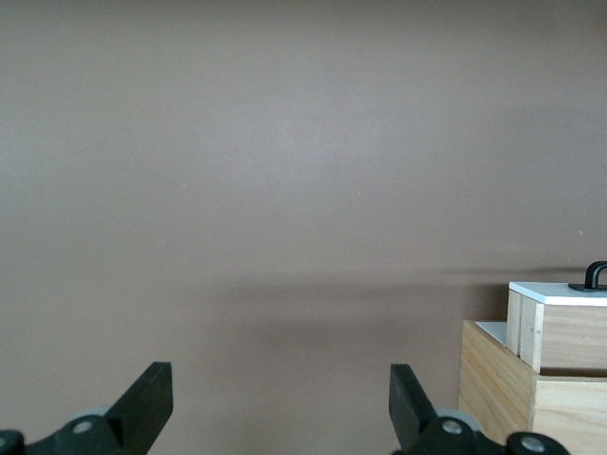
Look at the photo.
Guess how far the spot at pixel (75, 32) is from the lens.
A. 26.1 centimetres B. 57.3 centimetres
B
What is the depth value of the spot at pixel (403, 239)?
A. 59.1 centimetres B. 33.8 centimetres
A
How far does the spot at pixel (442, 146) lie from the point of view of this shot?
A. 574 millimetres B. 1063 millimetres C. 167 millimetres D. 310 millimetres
A
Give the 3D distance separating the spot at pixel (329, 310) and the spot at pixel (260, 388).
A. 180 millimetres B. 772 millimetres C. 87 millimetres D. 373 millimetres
A
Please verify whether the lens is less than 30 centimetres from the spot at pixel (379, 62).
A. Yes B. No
B
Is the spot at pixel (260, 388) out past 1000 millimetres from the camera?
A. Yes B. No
B
